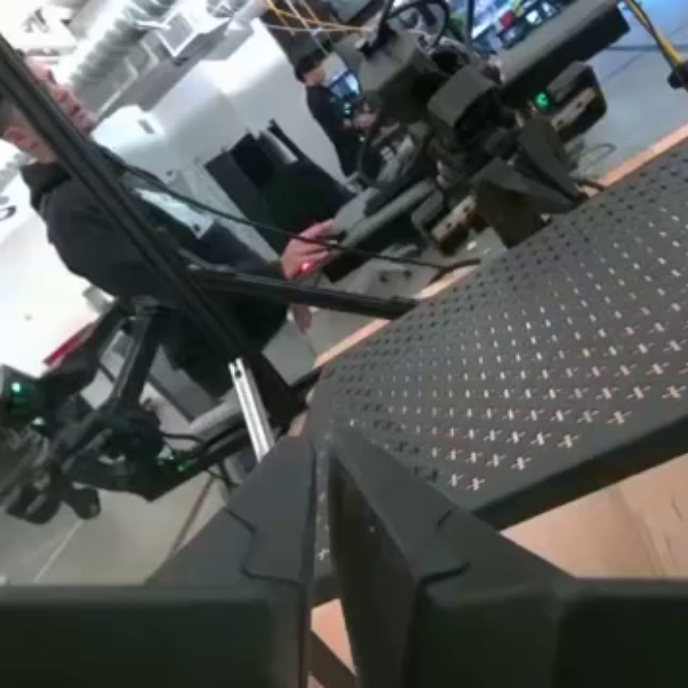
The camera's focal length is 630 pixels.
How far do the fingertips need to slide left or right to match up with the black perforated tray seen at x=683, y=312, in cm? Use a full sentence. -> Centering the tool tip on the black perforated tray seen at x=683, y=312 calls for a sideways translation of 13.0 cm to the right.
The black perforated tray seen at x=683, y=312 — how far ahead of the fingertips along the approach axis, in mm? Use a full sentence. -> Looking down the gripper's axis, the fingertips are behind the black perforated tray seen at x=683, y=312 by 104 mm.
